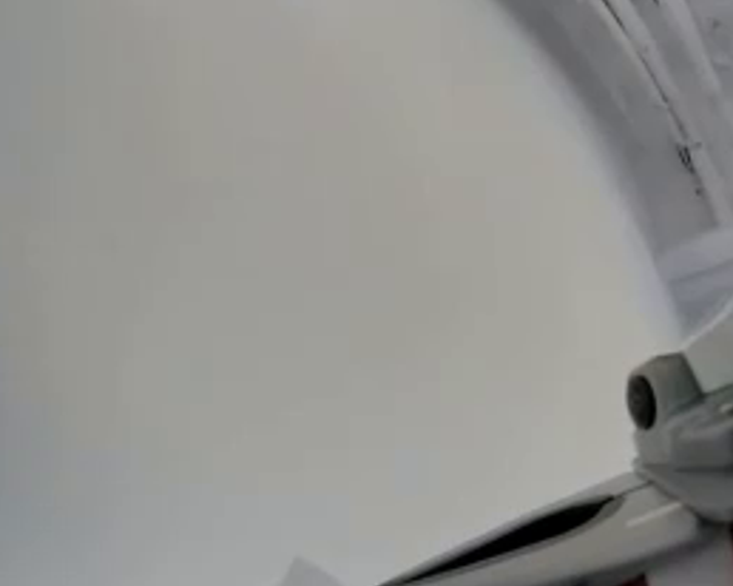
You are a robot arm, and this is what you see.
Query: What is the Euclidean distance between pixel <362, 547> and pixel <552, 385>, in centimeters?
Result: approx 50.6 centimeters
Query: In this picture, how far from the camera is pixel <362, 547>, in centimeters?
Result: Close to 36.9 centimeters.
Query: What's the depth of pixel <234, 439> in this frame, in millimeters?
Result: It's roughly 329 millimeters from the lens.
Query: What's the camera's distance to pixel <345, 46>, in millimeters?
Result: 681 millimeters from the camera.
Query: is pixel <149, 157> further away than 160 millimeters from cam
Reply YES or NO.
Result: YES
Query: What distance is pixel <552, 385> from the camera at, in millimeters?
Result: About 736 millimeters from the camera.
